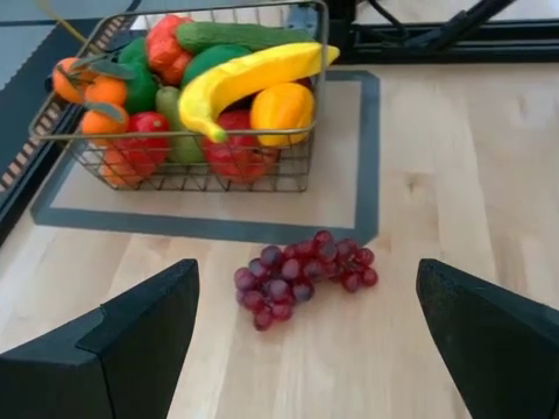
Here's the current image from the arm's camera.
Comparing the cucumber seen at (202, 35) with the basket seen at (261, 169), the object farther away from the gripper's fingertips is the cucumber.
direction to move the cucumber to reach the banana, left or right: right
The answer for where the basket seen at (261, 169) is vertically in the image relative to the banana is down.
